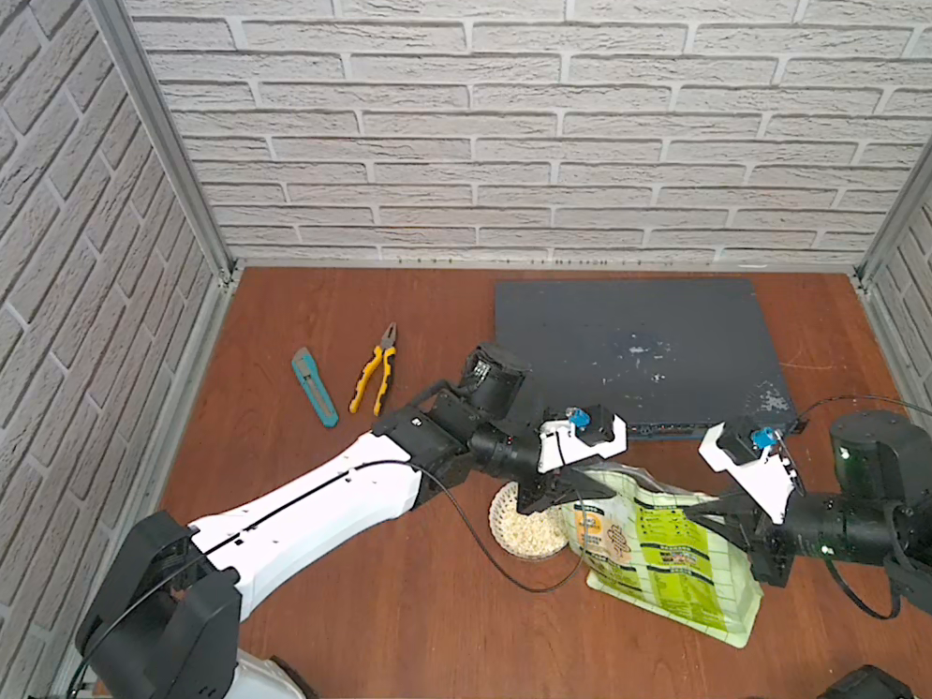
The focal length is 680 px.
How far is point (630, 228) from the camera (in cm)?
121.0
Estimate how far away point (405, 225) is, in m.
1.207
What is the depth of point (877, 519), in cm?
54.6
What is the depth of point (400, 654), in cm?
82.6
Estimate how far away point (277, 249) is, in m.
1.251
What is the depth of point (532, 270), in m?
1.251
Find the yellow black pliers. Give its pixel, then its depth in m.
(384, 351), 1.092 m
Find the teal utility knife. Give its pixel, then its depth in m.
(303, 362), 1.084 m
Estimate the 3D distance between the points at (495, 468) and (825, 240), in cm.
86.1
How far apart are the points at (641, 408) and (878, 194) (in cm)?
57.0
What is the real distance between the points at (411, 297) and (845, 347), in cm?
73.9
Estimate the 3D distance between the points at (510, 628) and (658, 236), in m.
0.713
